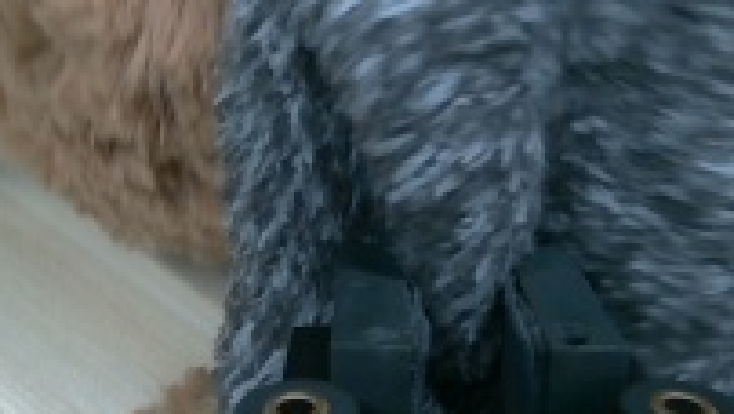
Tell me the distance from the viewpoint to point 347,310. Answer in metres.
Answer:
Approximately 0.083 m.
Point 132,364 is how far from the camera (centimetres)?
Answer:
Approximately 18.5 cm.
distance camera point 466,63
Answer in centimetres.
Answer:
Approximately 8.8 cm.
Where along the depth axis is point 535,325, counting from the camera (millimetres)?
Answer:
Approximately 79 mm.
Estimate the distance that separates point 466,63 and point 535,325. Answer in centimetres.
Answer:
Approximately 3.0 cm.
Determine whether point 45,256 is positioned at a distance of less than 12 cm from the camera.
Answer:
No.
